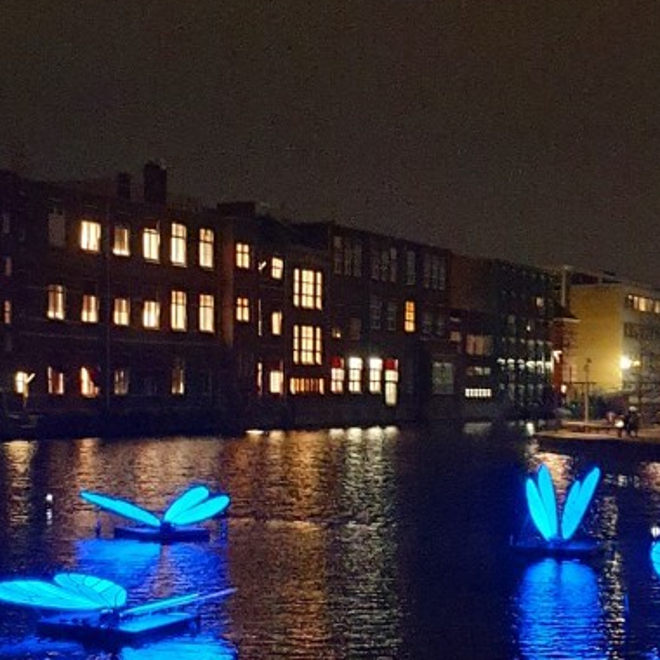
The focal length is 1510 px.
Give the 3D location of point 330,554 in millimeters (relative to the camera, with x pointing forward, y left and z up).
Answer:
(25362, -14, -3792)

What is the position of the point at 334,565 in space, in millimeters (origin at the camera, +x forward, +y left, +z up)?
(23942, -68, -3746)

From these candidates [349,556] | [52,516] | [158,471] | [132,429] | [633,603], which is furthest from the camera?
[132,429]

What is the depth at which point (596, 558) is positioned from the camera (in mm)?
25363

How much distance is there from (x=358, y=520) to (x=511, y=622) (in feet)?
43.6

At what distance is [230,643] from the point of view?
54.4ft

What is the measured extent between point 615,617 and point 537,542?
683cm

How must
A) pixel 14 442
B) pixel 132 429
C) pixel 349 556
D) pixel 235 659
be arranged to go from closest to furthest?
pixel 235 659 → pixel 349 556 → pixel 14 442 → pixel 132 429

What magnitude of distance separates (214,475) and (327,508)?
12162 mm

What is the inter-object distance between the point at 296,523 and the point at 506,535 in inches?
171

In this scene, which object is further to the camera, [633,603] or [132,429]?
[132,429]

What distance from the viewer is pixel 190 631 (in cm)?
1731

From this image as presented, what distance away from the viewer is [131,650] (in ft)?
53.3

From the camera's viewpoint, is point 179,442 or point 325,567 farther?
point 179,442

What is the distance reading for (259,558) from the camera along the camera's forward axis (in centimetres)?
2472

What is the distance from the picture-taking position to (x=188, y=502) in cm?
2753

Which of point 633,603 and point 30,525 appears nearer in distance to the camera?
point 633,603

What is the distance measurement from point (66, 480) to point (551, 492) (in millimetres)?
19602

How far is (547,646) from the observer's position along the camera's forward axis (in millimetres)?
16766

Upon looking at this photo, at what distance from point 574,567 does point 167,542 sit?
24.3ft

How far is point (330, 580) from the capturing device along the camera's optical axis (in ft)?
72.3

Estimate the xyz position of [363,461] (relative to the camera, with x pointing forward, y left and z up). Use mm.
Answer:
(55510, -1241, -4831)

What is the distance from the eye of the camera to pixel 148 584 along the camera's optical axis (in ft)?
70.3
